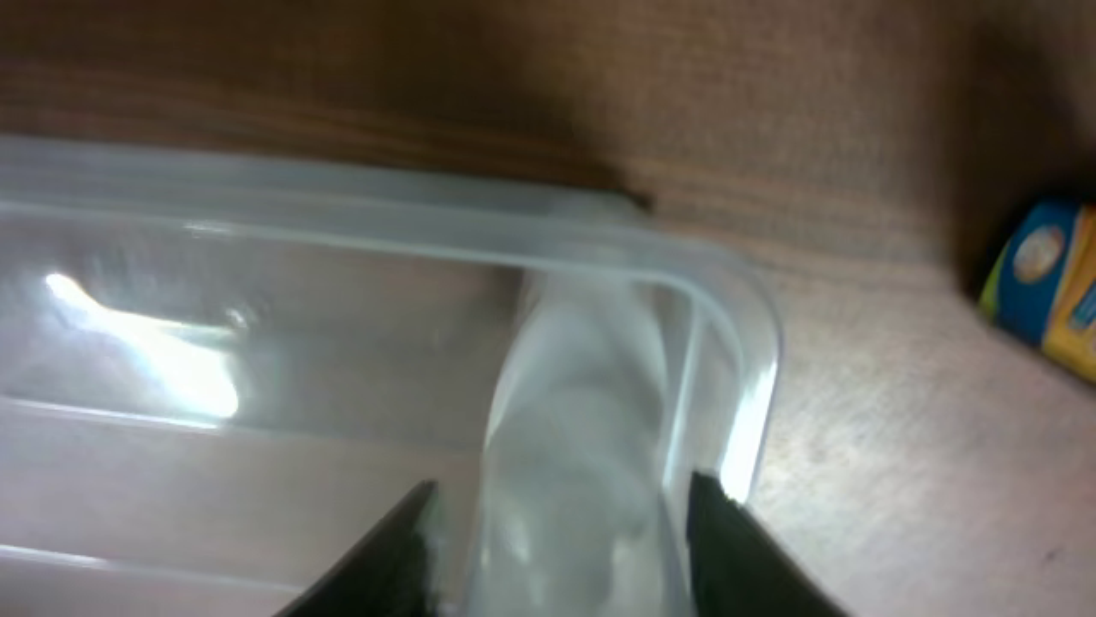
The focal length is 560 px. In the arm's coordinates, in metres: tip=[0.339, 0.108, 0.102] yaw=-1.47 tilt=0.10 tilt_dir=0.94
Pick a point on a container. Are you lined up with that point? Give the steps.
Container: at (261, 302)
Spot straight below the gripper: (567, 292)
Gap right in the picture ≈ -0.117 m
Gap up in the picture ≈ -0.007 m
Picture right, in the arm's axes = (cos(yaw), sin(yaw)) = (cos(-1.47), sin(-1.47)) = (0.101, -0.995)
Picture up, in the arm's axes = (-sin(yaw), cos(yaw)) = (0.995, 0.101)
Move = gap right · picture right + gap up · picture up = -0.117 · (0.101, -0.995) + (-0.007) · (0.995, 0.101) = (-0.019, 0.116) m
Goal = tip + move = (0.339, 0.108) + (-0.019, 0.116) = (0.320, 0.224) m
Length of the move = √((-0.019)² + 0.116²) = 0.118 m
Lined up (within 0.02 m)? 0.118 ≥ 0.02, so no
